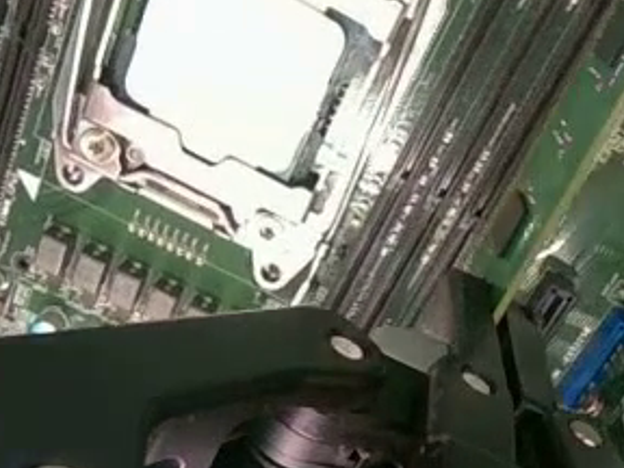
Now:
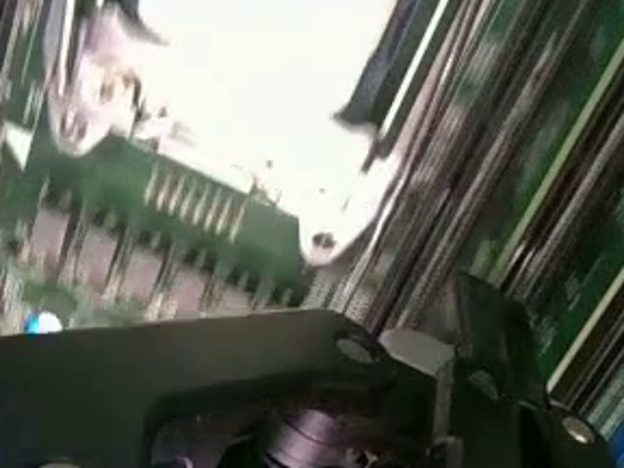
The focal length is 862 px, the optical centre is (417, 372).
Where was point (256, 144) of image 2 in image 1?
[219, 192]
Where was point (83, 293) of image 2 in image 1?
[77, 305]
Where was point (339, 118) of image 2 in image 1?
[282, 177]
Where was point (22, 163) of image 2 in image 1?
[32, 200]
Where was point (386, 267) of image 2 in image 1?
[322, 297]
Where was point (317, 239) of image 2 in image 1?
[267, 270]
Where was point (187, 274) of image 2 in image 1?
[160, 294]
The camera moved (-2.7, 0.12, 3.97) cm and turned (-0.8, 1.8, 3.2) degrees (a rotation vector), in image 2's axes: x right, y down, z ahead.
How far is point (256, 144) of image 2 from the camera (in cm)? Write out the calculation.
In image 1: (219, 192)
Lens distortion: small
Corrected for the turn = (219, 192) rotated by (0.8, -1.8, -3.2) degrees = (179, 190)
Shift in x = 179 − 256 = -77 px
Pixels from centre = 179 − 417 = -238 px
Depth = (focal length × move right − pixels from centre × move ahead) ÷ shift = (862 × (-2.7) − (-238) × 3.97) ÷ (-77) = (-2327.4 − (-944.86)) ÷ (-77) = -1382.54 ÷ (-77) = 18.0 cm
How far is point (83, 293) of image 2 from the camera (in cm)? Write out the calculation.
In image 1: (77, 305)
Lens distortion: small
Corrected for the turn = (77, 305) rotated by (0.8, -1.8, -3.2) degrees = (41, 312)
Shift in x = 41 − 83 = -42 px
Pixels from centre = 41 − 417 = -376 px
Depth = (focal length × move right − pixels from centre × move ahead) ÷ shift = (862 × (-2.7) − (-376) × 3.97) ÷ (-42) = (-2327.4 − (-1492.72)) ÷ (-42) = -834.68 ÷ (-42) = 19.9 cm
